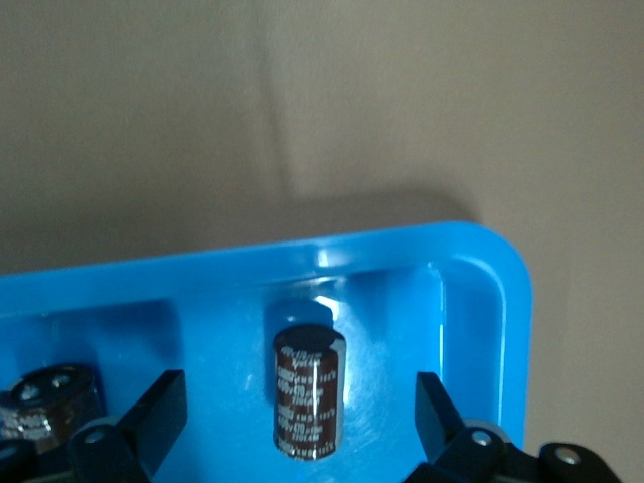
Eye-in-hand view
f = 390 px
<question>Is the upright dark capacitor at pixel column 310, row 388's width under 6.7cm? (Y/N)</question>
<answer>Y</answer>
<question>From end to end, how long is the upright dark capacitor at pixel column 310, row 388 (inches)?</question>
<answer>2.1in</answer>
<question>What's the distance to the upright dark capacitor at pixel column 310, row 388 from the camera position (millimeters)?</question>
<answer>146mm</answer>
